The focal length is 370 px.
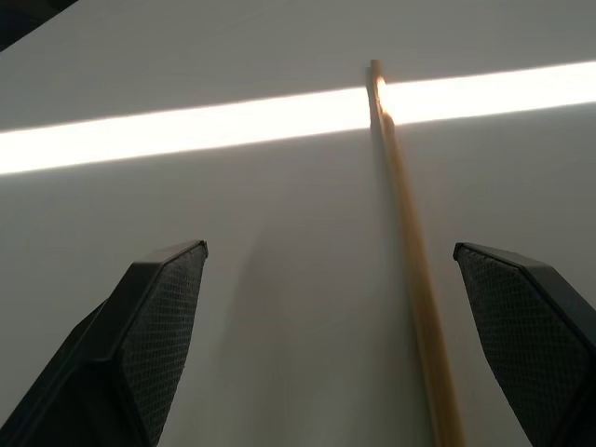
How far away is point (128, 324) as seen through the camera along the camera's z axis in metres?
0.061

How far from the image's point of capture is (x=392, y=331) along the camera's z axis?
11.8cm

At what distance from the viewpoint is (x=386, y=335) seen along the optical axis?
0.118m

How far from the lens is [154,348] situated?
6.8cm

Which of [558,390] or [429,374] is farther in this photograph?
[429,374]

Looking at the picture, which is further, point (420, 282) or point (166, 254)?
point (420, 282)

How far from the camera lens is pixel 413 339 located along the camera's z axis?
11.6 centimetres

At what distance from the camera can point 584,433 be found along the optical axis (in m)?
0.058

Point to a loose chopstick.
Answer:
(411,251)

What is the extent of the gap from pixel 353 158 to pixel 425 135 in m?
0.033

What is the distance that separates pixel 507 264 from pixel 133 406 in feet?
0.255

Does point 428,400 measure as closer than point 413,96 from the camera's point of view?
Yes

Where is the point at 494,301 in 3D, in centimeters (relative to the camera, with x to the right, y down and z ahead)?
(4.6, 1.7, 8.3)

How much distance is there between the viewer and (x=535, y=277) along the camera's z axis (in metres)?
0.070

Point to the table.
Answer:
(232, 205)

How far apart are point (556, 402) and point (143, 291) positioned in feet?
0.249

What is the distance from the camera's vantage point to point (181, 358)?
81mm

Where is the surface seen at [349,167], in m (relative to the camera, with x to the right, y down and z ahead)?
(0.023, -0.025, 0.156)

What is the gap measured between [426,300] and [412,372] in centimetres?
2.4
